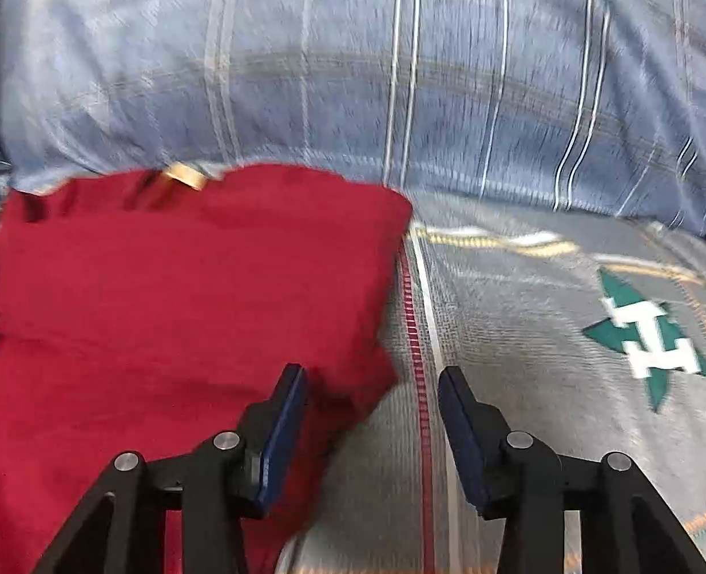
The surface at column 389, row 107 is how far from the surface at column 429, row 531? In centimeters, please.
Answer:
About 26.4 centimeters.
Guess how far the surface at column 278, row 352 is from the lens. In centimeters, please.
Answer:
About 13.9 centimeters.
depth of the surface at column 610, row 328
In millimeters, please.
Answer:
About 155 millimeters.
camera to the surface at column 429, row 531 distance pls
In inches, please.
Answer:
About 4.3 inches.
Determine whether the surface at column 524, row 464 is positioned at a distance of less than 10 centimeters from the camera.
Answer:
Yes.
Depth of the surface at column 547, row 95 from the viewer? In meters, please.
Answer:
About 0.200 meters.
